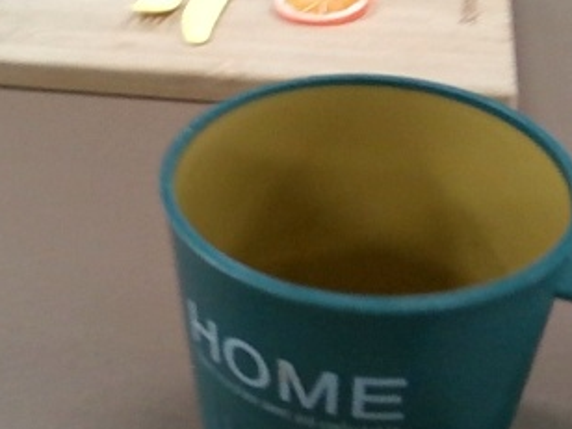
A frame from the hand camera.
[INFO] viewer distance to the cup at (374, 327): 4.5 inches
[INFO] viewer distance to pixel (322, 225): 7.4 inches
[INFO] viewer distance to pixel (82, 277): 10.5 inches
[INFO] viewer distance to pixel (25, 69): 15.4 inches
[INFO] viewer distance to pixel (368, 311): 4.5 inches
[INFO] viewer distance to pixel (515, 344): 5.1 inches
